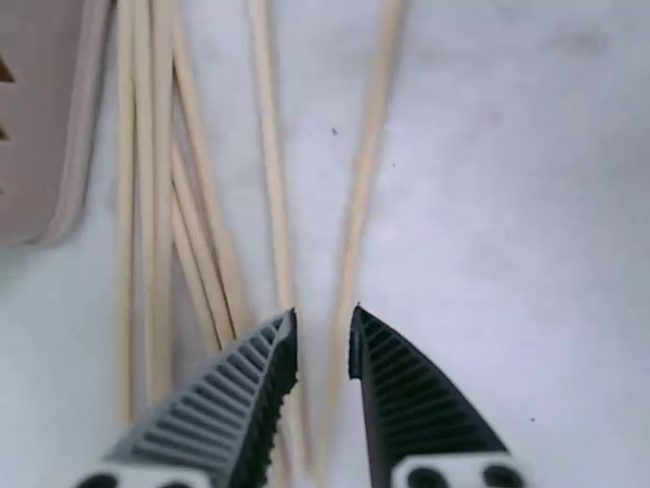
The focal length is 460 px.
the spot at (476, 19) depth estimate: 12.9cm
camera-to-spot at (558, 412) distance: 14.8cm
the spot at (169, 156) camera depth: 14.9cm
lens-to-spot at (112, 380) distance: 17.2cm
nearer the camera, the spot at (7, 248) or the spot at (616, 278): the spot at (616, 278)
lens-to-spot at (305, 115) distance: 14.2cm
